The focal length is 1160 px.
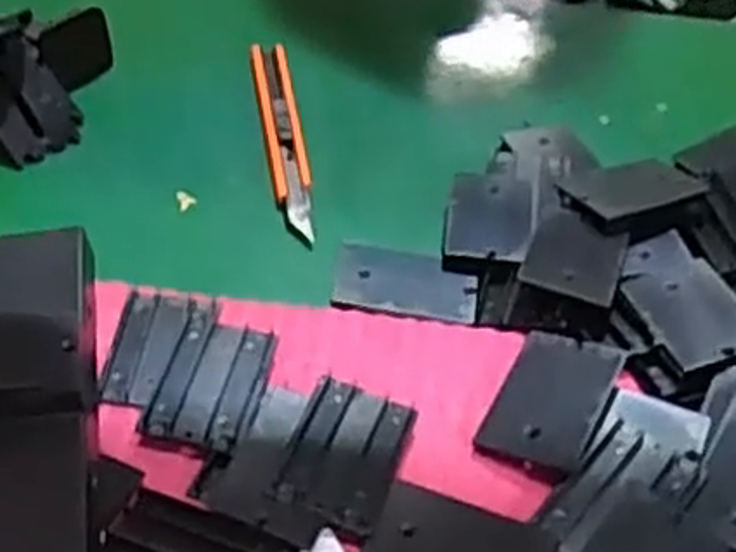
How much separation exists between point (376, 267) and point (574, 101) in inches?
6.58

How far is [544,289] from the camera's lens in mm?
431

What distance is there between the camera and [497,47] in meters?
0.599

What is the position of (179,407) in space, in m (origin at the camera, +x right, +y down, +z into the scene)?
(-0.063, 0.044, 0.381)

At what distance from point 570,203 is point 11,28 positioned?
24.6 centimetres

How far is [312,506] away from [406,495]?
0.104 feet

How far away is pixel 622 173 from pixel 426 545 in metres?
0.214

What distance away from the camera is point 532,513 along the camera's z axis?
375 mm

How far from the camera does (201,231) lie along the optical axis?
473mm

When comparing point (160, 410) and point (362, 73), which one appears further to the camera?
point (362, 73)

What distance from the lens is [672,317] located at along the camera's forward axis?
0.439m

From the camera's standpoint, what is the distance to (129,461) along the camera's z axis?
373mm

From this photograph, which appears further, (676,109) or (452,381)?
(676,109)

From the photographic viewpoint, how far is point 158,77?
548mm

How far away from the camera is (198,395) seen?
0.386 meters

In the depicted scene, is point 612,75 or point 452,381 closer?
point 452,381

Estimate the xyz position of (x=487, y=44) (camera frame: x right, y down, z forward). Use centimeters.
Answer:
(6.2, -12.0, 60.1)

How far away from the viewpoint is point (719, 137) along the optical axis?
55.6cm

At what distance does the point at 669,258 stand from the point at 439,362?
0.109m

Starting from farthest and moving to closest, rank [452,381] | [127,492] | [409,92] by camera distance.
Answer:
1. [409,92]
2. [452,381]
3. [127,492]

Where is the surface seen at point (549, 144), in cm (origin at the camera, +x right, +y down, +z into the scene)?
(8.2, -6.0, 53.1)

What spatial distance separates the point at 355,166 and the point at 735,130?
188 millimetres

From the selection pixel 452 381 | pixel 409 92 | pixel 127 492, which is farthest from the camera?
pixel 409 92
